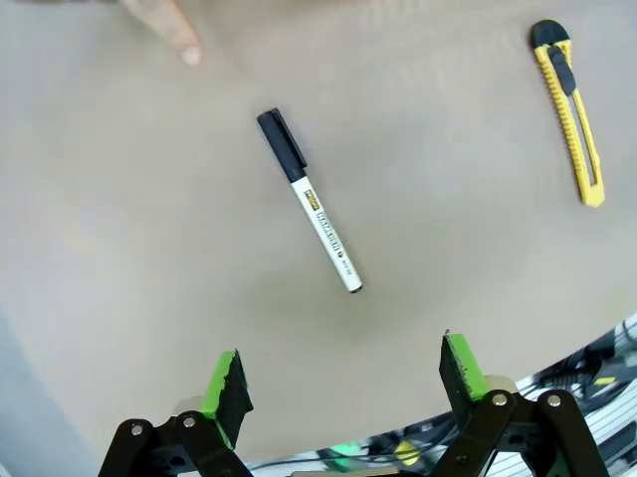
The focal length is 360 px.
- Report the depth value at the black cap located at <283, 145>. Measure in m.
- The depth is 0.231 meters.
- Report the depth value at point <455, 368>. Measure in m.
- The depth is 0.115 meters.
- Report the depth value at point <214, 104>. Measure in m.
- The depth is 0.236 meters.
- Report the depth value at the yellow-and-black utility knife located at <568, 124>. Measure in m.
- The depth is 0.209 meters.
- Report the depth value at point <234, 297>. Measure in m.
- The depth is 0.267 meters.
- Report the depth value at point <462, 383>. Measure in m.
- The depth is 0.106 meters.
